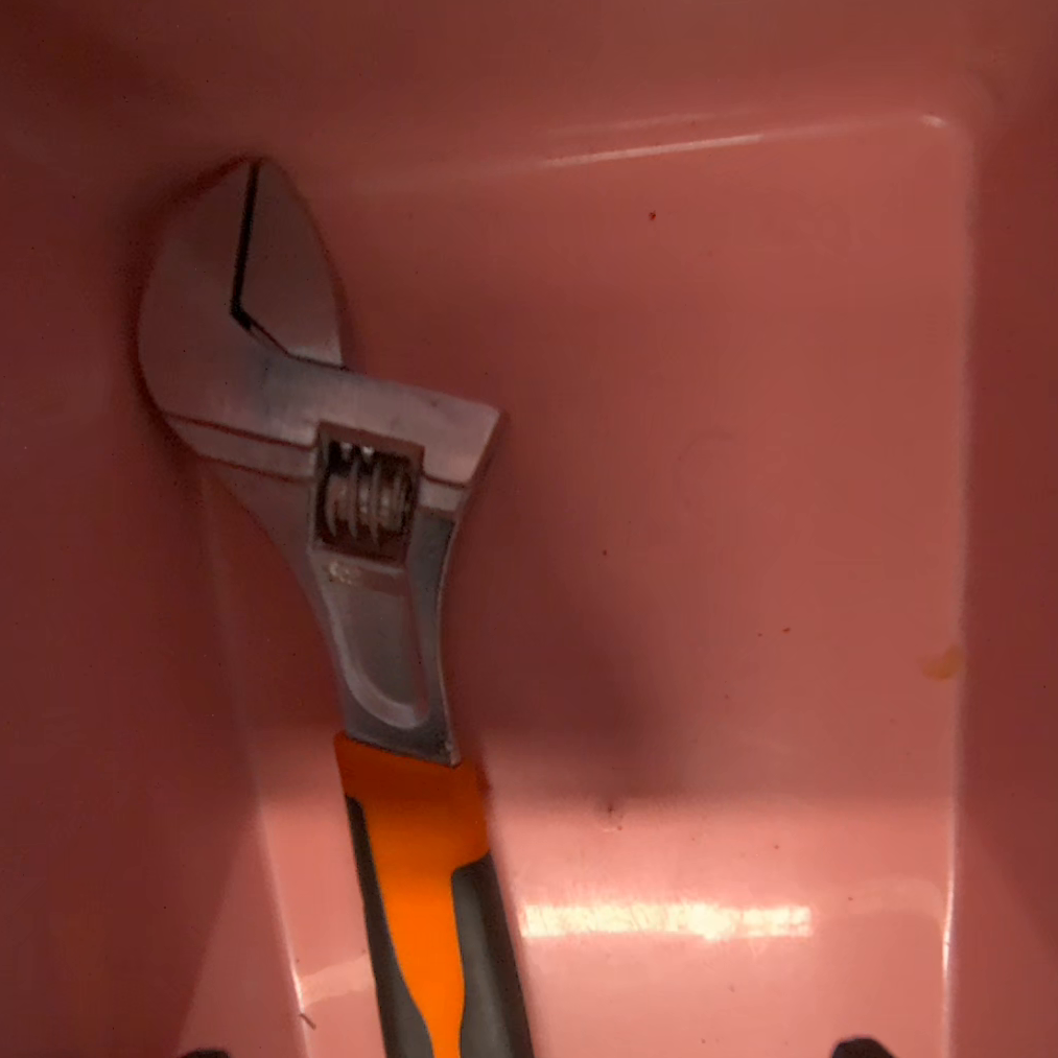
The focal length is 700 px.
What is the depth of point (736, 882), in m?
0.135
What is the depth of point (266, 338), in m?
0.108
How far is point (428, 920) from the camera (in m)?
0.124
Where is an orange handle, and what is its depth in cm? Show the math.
Position in the image: (446, 972)
Opposite edges: (378, 993), (516, 971)
Span in pixels = √((516 − 378)² + (993 − 971)²) = 140 px
Physical span ≈ 2.5 cm
Depth = focal length × physical span ÷ span in pixels = 700 × 2.5 ÷ 140 = 12.5 cm
